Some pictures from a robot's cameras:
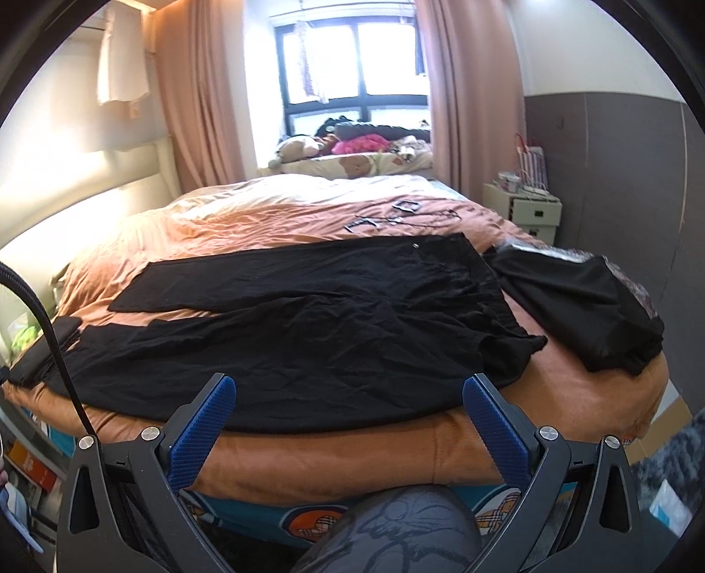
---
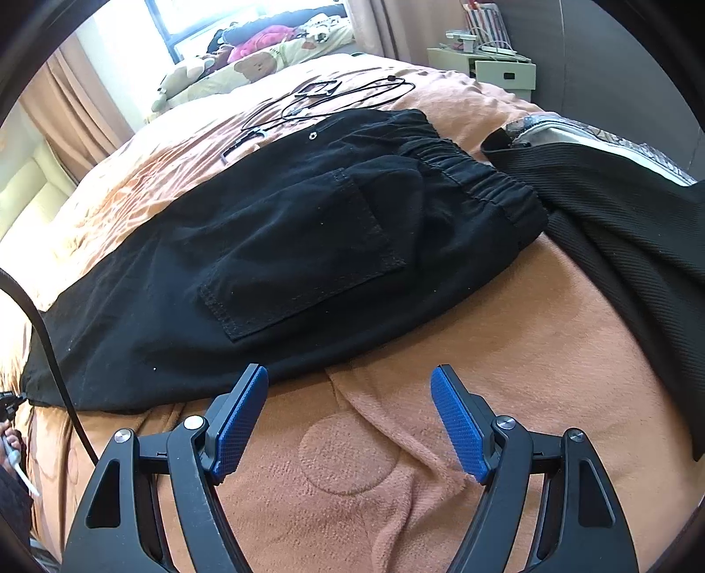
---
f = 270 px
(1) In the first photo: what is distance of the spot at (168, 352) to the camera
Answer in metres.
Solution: 0.27 meters.
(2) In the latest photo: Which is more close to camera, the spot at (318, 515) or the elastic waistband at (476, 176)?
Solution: The spot at (318, 515).
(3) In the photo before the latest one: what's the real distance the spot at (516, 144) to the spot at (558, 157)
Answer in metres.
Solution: 0.31 meters.
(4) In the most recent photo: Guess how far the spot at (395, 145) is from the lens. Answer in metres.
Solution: 0.23 meters.
